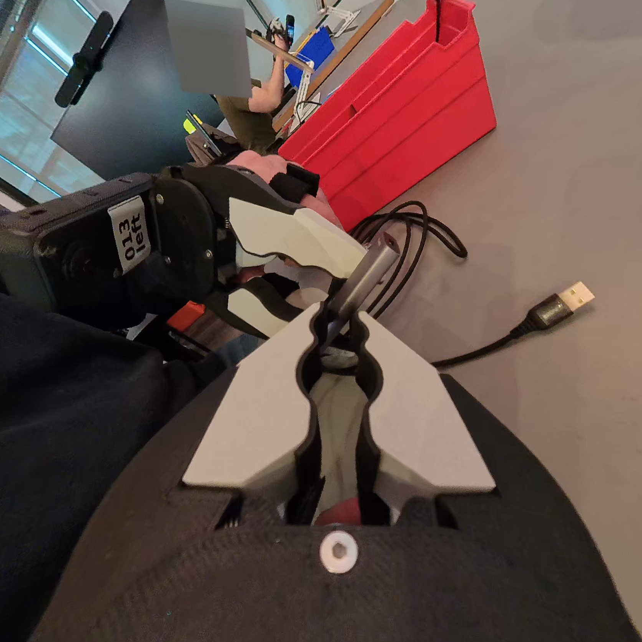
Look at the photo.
How far is the point at (40,17) from where the picture was taken?
3726 mm

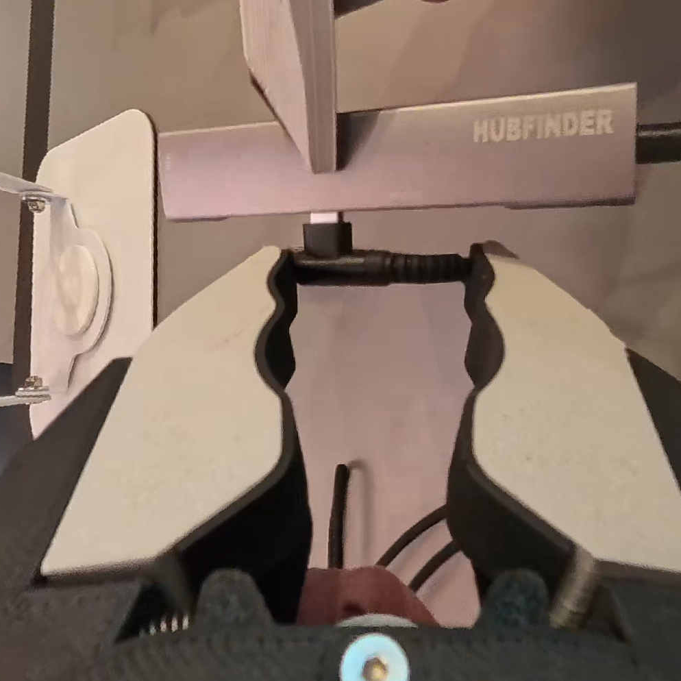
How far is the grey USB hub at (468,159) from where the picture was taken?
103 mm

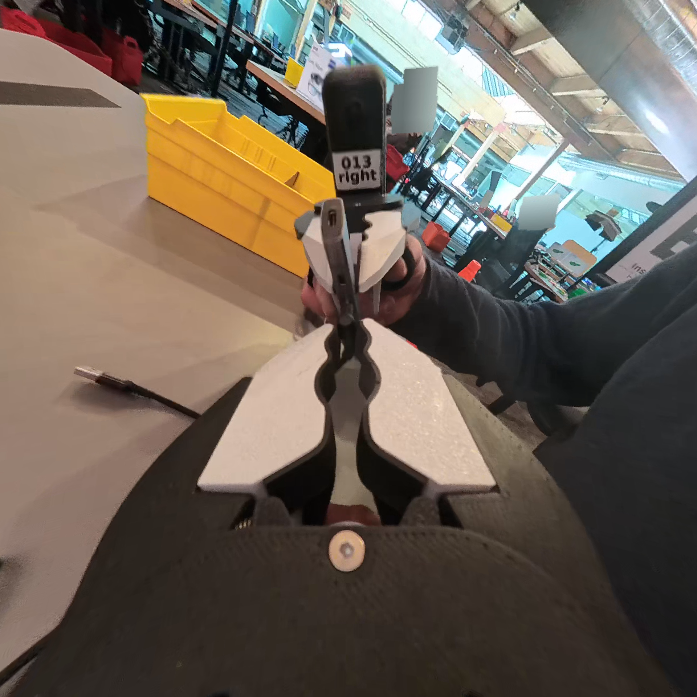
How far is the hub at (337,245) from where the picture was taken?
120 mm

